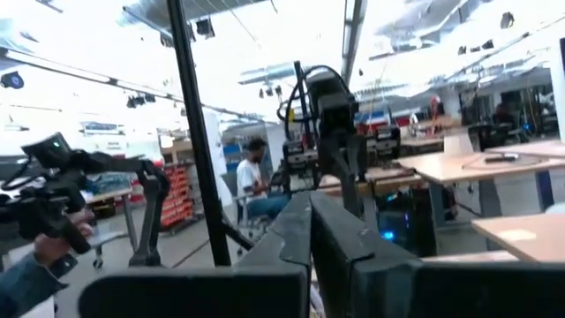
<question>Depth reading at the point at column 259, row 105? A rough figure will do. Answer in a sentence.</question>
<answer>Relative to the camera, the point at column 259, row 105 sits at a depth of 5.3 m.</answer>
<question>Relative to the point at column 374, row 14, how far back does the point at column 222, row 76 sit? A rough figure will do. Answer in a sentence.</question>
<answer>In this image, the point at column 222, row 76 is behind the point at column 374, row 14 by roughly 1.1 m.</answer>
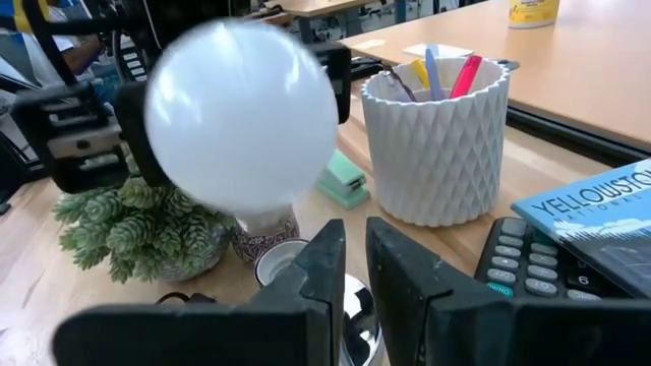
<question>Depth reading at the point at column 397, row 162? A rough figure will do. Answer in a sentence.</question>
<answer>Relative to the camera, the point at column 397, row 162 sits at a depth of 0.3 m.</answer>
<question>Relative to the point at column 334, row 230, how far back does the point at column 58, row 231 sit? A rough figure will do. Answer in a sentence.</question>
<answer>In this image, the point at column 58, row 231 is behind the point at column 334, row 230 by roughly 0.3 m.</answer>
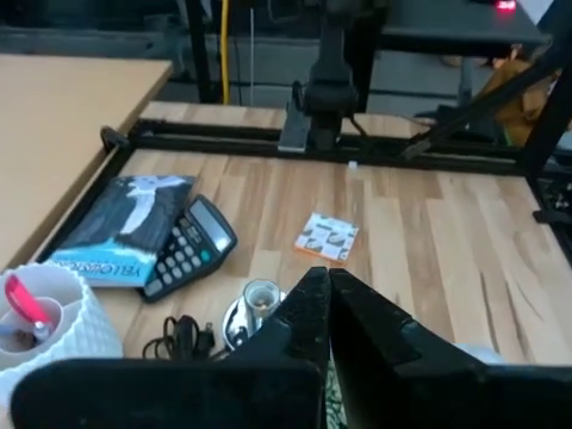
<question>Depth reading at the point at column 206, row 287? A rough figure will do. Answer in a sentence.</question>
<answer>Relative to the camera, the point at column 206, row 287 sits at a depth of 0.5 m.</answer>
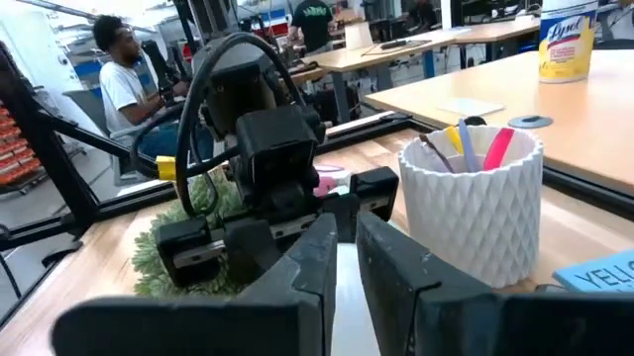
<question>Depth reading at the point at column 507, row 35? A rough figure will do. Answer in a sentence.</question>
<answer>Relative to the camera, the point at column 507, row 35 sits at a depth of 2.3 m.</answer>
